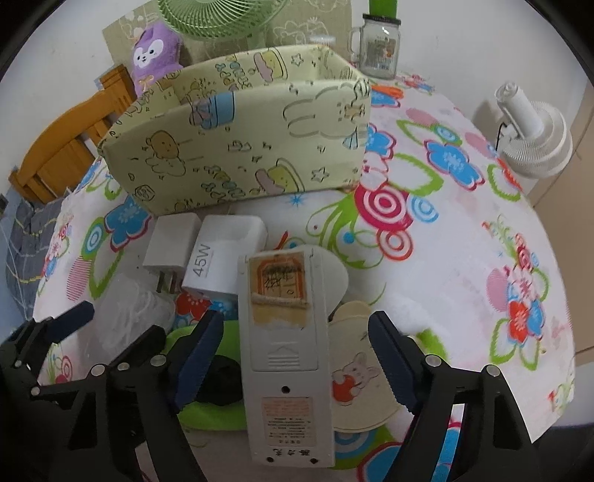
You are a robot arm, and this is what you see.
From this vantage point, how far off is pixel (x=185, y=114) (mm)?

Pixel (x=185, y=114) sits about 104 mm away.

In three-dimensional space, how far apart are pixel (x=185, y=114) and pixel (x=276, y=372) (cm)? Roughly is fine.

Looks like 15 cm.

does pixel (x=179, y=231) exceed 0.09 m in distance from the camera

yes

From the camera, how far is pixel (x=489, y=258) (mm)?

It's roughly 147 mm from the lens.

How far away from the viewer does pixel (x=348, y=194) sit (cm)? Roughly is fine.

I'd estimate 19 cm.

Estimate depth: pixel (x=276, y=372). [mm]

Maybe 98 mm.

